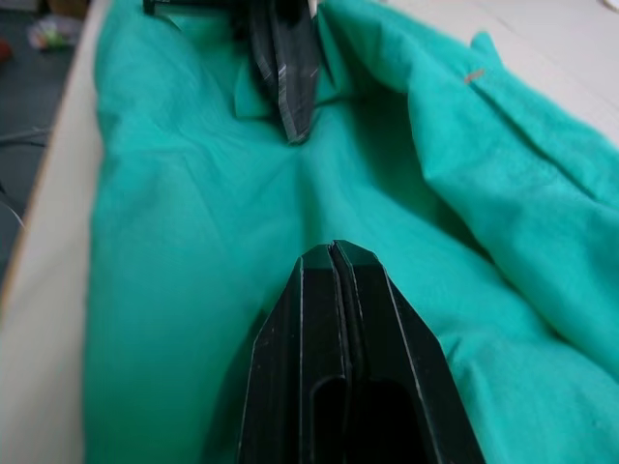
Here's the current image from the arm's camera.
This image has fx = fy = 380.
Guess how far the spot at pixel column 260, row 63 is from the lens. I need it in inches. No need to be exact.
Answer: 6 in.
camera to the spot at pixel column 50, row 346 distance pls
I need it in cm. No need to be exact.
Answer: 10 cm.
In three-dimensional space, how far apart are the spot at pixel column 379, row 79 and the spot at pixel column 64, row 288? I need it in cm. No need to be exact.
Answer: 14 cm.
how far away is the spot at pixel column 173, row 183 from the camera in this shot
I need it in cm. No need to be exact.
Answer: 12 cm.
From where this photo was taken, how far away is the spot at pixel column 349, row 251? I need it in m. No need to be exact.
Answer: 0.08 m.
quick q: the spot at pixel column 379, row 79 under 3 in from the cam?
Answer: No.
